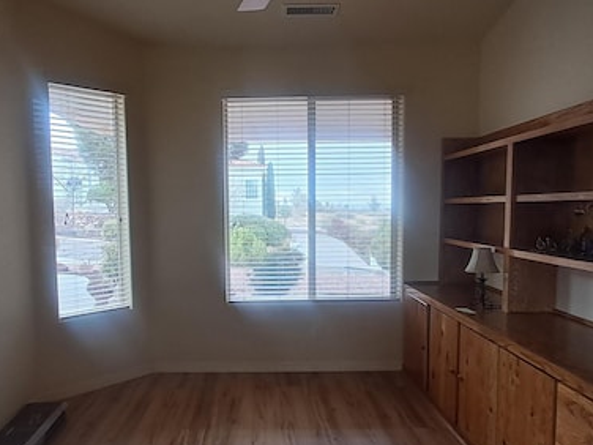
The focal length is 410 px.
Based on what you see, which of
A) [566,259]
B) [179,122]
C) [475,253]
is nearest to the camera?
[566,259]

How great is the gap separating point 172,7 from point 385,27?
5.51ft

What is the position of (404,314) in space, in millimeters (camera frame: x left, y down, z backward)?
(-926, 812, -3584)

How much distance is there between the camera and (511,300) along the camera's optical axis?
2663 millimetres

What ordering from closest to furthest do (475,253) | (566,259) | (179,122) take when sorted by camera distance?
(566,259) → (475,253) → (179,122)

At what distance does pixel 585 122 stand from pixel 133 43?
3.27m

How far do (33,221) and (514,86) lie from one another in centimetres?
371

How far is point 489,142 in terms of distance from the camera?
9.63 ft

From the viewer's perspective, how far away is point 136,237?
11.3 feet

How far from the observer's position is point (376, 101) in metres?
3.71

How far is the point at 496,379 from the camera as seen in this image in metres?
2.22

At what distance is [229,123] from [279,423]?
2473mm

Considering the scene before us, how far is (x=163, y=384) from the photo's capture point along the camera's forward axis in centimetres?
335

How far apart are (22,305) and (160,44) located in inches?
94.0

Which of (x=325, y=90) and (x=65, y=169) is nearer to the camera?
(x=65, y=169)

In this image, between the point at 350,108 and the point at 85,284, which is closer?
the point at 85,284

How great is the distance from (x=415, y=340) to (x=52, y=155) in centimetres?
319

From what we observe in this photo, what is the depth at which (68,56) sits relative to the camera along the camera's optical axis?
9.95 feet

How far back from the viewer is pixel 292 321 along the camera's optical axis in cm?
368

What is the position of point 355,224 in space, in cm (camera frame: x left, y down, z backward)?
(-52, 3, -371)

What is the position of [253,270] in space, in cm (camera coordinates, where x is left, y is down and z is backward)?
(41, 44, -366)

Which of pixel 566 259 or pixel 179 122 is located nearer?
pixel 566 259

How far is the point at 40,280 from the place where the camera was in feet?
9.46
